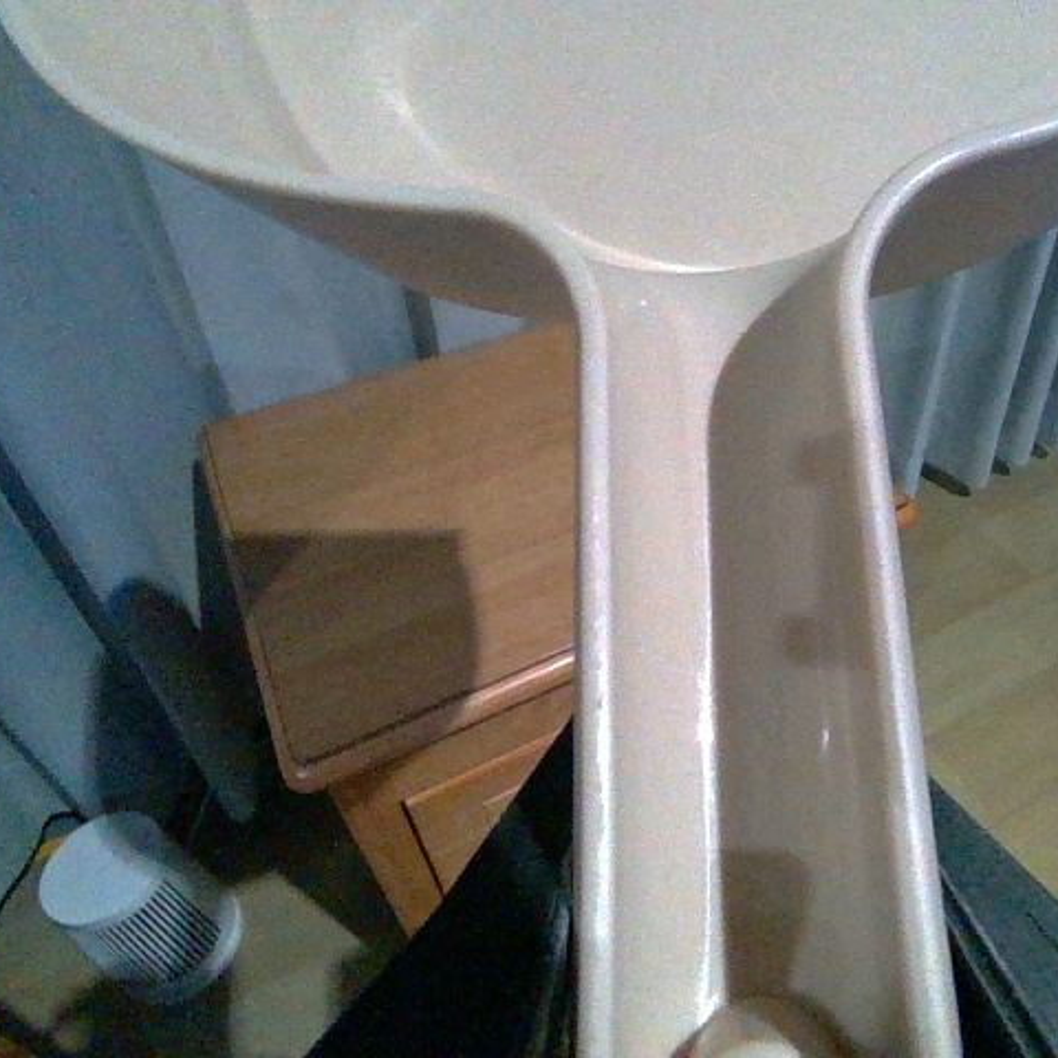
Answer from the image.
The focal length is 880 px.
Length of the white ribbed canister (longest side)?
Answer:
about 8.2 inches
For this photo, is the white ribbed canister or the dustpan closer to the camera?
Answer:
the dustpan
